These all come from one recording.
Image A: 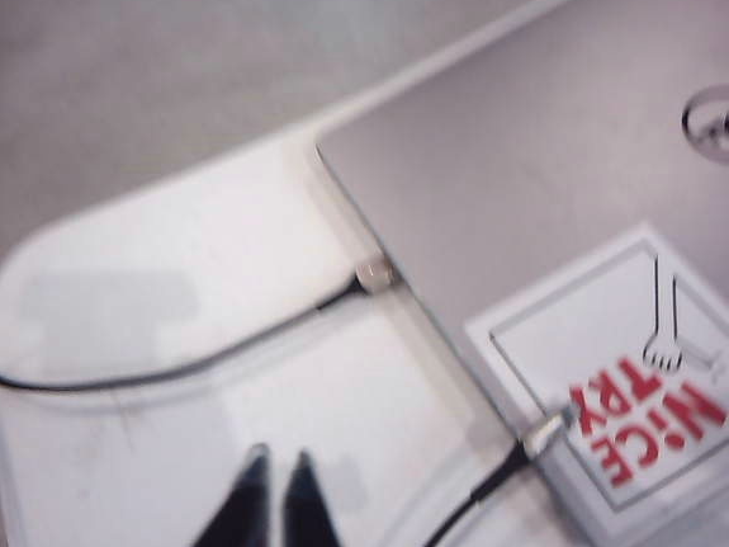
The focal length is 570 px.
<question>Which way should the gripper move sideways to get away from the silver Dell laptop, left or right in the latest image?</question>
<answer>left</answer>
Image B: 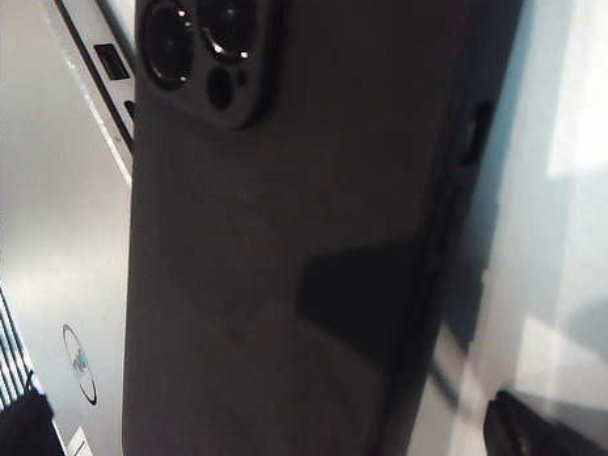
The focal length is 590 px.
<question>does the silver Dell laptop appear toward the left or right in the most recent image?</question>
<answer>left</answer>
